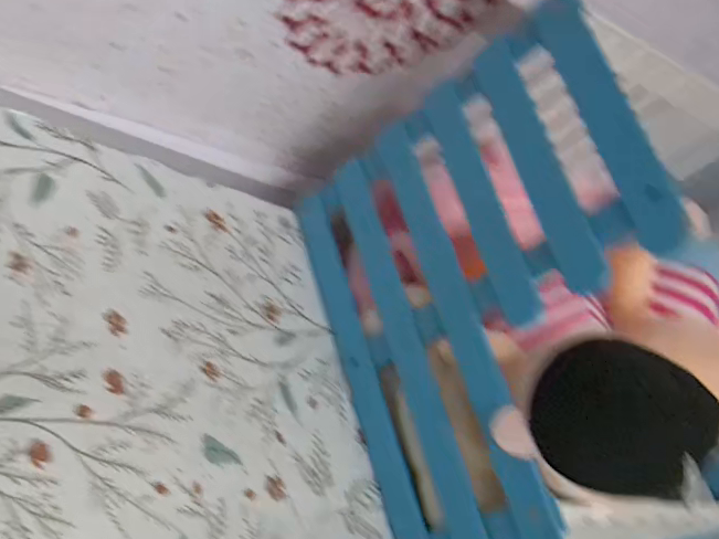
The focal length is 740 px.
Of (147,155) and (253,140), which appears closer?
(147,155)

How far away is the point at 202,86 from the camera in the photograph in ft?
1.964

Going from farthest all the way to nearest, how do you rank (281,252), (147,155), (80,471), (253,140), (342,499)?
(253,140), (281,252), (147,155), (342,499), (80,471)

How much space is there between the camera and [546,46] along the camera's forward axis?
560mm

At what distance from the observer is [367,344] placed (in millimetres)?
598

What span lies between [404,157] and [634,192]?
0.501 ft

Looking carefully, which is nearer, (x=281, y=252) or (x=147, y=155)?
(x=147, y=155)

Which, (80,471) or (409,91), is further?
(409,91)

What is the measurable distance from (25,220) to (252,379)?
186 mm

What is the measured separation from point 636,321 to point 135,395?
0.366m

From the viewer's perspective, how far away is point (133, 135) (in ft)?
1.912

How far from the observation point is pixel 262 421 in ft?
1.670

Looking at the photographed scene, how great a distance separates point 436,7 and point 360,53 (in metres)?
0.053

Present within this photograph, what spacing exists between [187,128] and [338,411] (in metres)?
0.242

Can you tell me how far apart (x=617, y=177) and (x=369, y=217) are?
16.2 cm

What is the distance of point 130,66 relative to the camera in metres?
0.556

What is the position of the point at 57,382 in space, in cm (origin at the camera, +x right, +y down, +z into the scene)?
(-16.0, 5.5, 39.5)

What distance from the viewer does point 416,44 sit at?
64.7 centimetres

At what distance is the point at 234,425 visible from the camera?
48.7cm

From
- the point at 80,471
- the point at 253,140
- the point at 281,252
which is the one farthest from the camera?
the point at 253,140

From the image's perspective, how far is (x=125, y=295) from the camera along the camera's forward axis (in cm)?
47.2

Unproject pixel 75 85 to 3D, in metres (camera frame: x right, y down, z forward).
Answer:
(-0.200, -0.133, 0.545)

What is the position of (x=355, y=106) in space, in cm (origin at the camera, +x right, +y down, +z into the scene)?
(-1.0, -12.1, 68.0)
